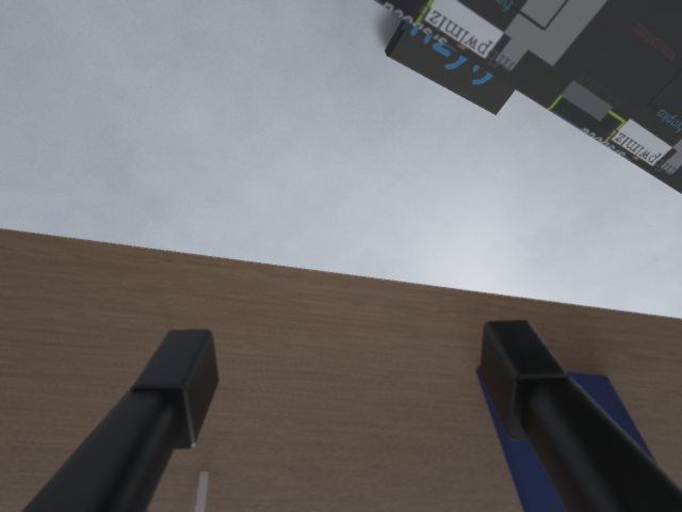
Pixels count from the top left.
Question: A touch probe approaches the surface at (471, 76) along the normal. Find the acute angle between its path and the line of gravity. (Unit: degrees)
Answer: about 0°

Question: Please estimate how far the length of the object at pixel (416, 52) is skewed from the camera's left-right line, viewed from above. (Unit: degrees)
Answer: about 29°

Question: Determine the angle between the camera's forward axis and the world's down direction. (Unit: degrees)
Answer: about 42°

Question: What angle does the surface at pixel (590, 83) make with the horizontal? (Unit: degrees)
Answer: about 0°

